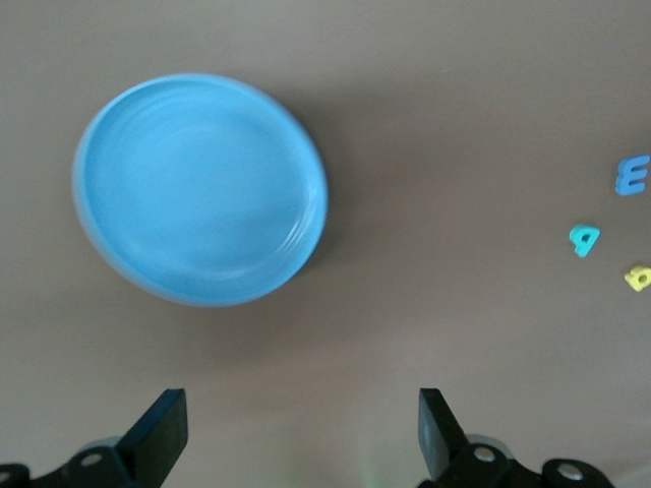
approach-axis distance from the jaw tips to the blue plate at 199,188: 7.1 inches
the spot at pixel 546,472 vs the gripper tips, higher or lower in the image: lower
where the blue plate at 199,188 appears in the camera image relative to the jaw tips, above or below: above
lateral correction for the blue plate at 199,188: left
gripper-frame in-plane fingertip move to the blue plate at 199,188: left by 3.9 inches; up by 3.9 inches
